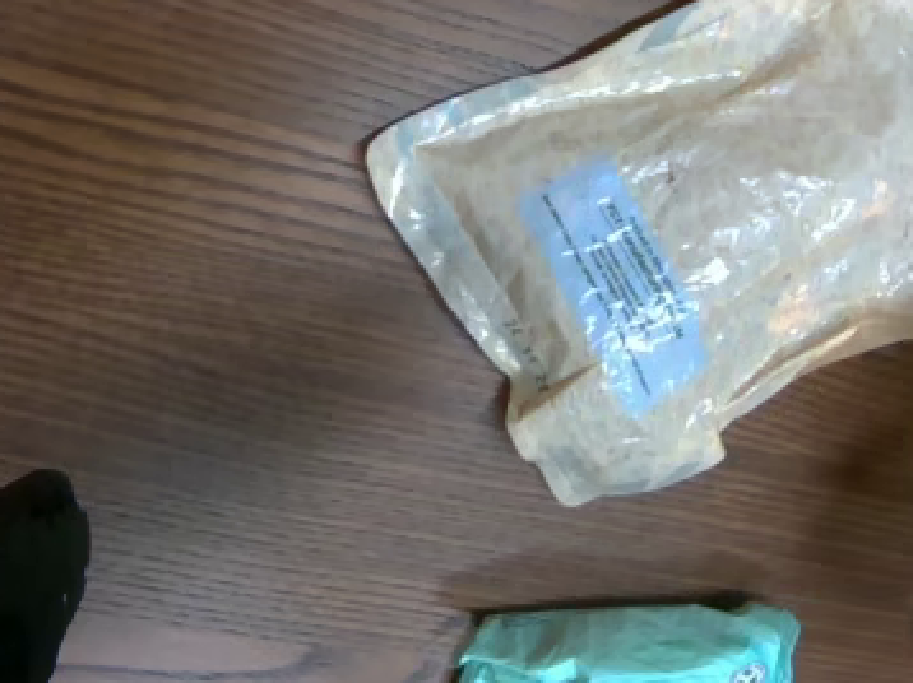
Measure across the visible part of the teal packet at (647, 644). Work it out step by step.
True size ≈ 11.3 cm
Opposite edges: (470, 644), (794, 644)
Size in pixels = 794 - 470 = 324 px
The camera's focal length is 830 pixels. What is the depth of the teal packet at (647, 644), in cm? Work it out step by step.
Depth = focal length × true size / size in pixels = 830 × 11.3 / 324 = 28.9 cm
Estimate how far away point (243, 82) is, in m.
0.255
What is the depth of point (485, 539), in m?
0.281
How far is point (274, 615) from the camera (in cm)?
26.7
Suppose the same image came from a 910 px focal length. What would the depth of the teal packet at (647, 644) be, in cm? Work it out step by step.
Depth = focal length × true size / size in pixels = 910 × 11.3 / 324 = 31.7 cm
